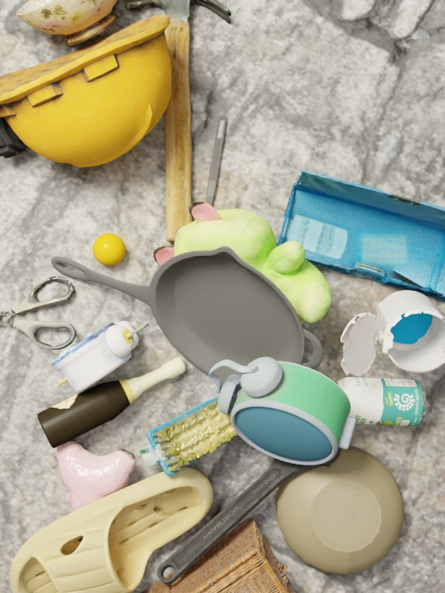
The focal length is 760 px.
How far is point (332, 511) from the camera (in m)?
0.861
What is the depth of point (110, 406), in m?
0.883
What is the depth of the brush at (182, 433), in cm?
89.1
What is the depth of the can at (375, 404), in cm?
89.3
